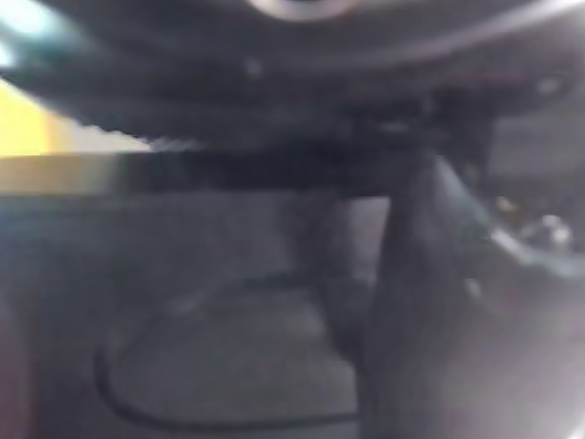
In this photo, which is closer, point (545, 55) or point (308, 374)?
point (545, 55)

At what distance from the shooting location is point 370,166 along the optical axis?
64 mm

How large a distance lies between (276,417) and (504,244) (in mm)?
73

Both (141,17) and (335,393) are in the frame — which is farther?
(335,393)

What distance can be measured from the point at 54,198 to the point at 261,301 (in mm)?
42

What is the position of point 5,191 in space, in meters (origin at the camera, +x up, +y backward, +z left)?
(0.005, -0.066, 0.048)

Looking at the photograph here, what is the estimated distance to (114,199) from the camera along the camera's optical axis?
6.8cm

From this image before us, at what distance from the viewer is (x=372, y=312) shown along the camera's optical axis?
7.4 centimetres

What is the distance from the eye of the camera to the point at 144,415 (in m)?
0.089

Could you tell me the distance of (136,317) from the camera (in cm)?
7.8

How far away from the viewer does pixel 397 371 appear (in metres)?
0.069

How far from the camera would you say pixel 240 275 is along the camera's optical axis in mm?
76

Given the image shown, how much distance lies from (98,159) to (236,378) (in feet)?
0.184

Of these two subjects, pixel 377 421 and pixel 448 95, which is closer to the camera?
pixel 448 95

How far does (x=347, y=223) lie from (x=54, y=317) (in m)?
0.060

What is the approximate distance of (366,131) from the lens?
0.060m

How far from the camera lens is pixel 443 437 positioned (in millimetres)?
67

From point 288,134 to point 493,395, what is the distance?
0.053 metres

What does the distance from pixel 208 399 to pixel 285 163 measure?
6.1cm

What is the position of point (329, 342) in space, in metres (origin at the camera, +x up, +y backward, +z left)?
(-0.028, -0.086, -0.008)

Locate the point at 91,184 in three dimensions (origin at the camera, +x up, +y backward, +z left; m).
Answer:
(0.006, -0.070, 0.036)
